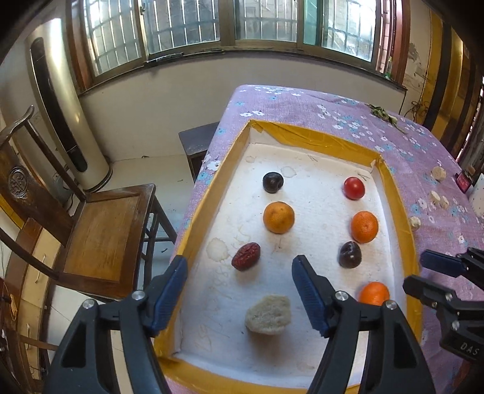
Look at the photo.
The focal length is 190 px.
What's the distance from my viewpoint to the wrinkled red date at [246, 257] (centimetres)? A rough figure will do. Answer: 16 cm
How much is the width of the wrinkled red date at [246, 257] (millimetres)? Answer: 20 mm
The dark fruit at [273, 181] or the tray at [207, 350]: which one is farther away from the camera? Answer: the dark fruit
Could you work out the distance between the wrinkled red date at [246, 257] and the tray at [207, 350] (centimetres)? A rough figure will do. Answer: 9 cm
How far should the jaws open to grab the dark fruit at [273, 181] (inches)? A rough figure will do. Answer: 1 in
